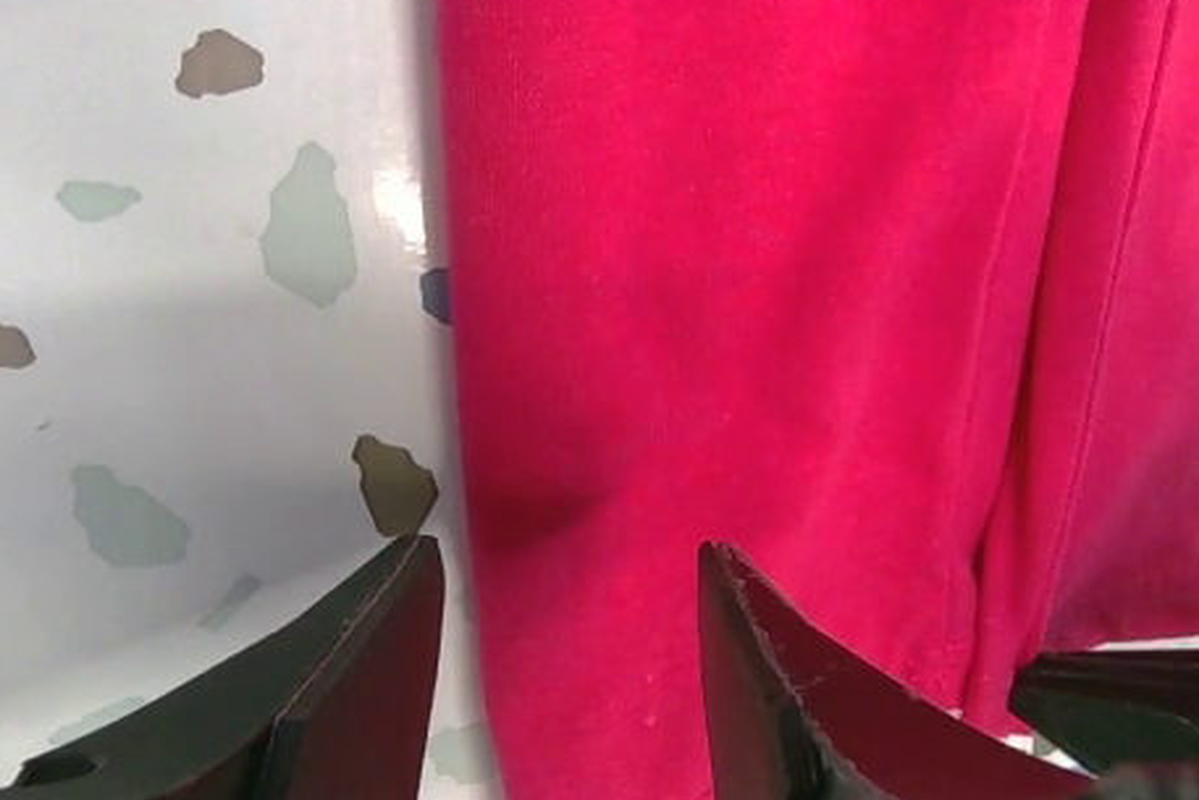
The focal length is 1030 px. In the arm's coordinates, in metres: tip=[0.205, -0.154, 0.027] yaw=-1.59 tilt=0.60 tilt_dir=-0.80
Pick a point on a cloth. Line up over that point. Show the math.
Cloth: pixel (916, 103)
Going straight down, the gripper lands at: (524, 504)
Gap right in the picture ~ 0.071 m
Gap up in the picture ~ 0.057 m
Picture right, in the arm's axes = (cos(yaw), sin(yaw)) = (cos(-1.59), sin(-1.59)) = (-0.019, -1.000)
Picture up, in the arm's axes = (-sin(yaw), cos(yaw)) = (1.000, -0.019)
Move = gap right * picture right + gap up * picture up = 0.071 * (-0.019, -1.000) + 0.057 * (1.000, -0.019) = (0.056, -0.072) m
Target = tip + move = (0.205, -0.154) + (0.056, -0.072) = (0.261, -0.226) m
Distance to move = sqrt(0.056**2 + (-0.072)**2) = 0.091 m
Lined up before the move (within 0.02 m)? 0.091 >= 0.02, so no
